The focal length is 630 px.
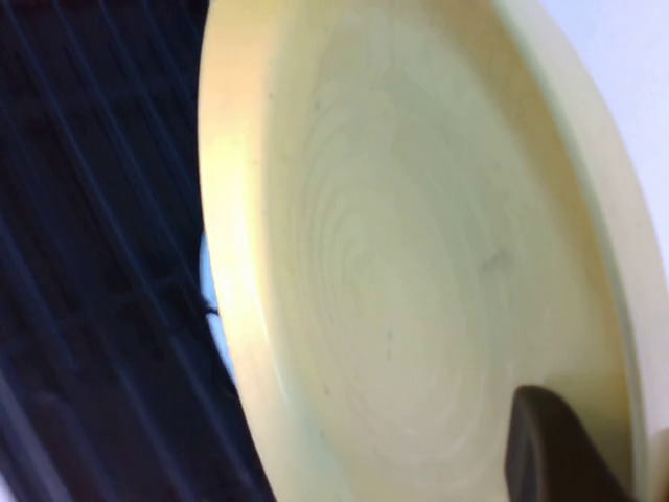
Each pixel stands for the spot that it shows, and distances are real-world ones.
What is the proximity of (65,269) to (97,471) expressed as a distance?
12.2 cm

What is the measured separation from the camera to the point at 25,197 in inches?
15.34

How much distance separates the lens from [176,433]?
1.324 feet

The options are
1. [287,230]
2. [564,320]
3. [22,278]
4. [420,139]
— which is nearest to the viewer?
[564,320]

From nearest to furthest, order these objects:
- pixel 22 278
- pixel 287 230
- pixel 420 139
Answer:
1. pixel 420 139
2. pixel 287 230
3. pixel 22 278

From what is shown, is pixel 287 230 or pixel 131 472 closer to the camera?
pixel 287 230

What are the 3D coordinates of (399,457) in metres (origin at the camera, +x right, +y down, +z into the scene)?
(0.024, 0.065, 0.206)

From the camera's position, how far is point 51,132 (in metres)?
0.410

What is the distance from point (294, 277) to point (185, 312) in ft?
0.665

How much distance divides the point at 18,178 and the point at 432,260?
311 millimetres

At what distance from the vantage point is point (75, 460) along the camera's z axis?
0.369 metres

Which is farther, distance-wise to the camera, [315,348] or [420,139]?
[315,348]

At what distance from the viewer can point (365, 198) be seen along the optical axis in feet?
0.637

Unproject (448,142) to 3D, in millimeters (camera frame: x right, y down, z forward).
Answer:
(30, -28, 154)

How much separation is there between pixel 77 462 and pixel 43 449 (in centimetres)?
2.1

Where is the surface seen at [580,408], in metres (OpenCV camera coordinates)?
(0.048, 0.028, 0.120)

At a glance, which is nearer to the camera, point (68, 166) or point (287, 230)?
point (287, 230)

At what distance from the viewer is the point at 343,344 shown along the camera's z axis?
0.738 ft

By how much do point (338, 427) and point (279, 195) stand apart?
90mm

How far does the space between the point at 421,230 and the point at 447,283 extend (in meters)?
0.017

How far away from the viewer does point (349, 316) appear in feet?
0.715

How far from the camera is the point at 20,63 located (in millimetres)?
411

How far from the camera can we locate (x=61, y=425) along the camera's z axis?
1.213 feet
